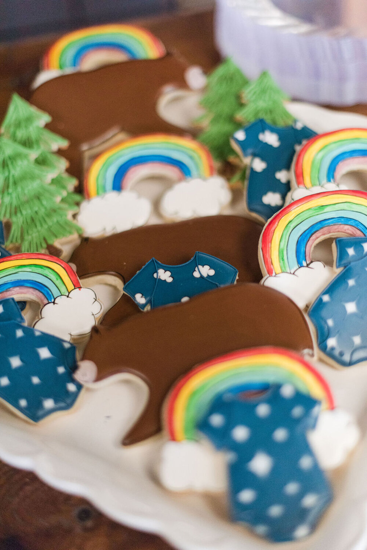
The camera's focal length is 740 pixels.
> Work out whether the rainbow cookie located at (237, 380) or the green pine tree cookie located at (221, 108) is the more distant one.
the green pine tree cookie
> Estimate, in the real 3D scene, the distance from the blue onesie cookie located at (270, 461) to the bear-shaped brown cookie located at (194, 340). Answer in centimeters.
~6.4 centimeters
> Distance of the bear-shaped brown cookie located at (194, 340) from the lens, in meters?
~0.338 meters
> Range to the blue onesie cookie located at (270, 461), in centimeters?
~30.5 centimeters
